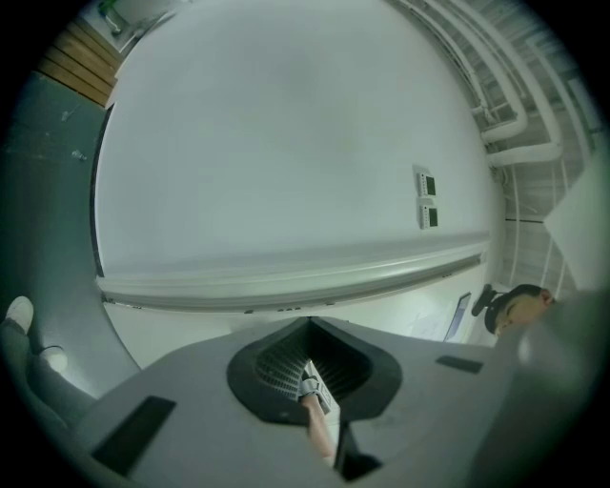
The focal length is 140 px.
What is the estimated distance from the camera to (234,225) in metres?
0.352

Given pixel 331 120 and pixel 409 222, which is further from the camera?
pixel 409 222

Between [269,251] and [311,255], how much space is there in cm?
11.2

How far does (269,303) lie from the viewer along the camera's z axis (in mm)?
369

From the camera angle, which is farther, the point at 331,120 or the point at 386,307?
the point at 386,307

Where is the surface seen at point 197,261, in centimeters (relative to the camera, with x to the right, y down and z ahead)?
(-31.1, 4.5, 35.0)

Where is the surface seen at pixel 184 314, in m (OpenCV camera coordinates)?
(-0.370, 0.206, 0.330)

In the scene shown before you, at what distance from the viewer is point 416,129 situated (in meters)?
0.370

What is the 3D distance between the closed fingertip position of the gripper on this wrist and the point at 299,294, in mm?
285

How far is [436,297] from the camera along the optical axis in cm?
45.3

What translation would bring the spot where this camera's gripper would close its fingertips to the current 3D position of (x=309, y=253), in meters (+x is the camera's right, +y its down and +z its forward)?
(-0.002, -0.034, 0.273)

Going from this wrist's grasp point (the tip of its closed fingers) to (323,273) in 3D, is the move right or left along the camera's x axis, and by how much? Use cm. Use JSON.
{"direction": "right", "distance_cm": 3.7}

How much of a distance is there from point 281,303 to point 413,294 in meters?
0.449

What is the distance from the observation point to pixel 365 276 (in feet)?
1.309

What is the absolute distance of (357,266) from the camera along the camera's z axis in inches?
15.41

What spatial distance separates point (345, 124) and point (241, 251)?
0.478 meters

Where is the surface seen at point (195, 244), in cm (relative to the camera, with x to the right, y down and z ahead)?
(-31.2, -0.4, 34.4)

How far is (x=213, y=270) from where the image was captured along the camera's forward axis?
0.355 meters

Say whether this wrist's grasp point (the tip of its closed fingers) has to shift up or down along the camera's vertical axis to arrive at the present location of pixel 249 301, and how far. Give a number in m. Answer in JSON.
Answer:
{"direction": "down", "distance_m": 0.101}

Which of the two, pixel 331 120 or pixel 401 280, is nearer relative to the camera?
pixel 331 120

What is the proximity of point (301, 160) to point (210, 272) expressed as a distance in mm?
395

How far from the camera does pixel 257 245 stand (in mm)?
365

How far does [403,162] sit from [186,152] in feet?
2.236

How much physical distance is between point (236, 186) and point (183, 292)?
0.349 m

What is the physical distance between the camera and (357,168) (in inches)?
14.57
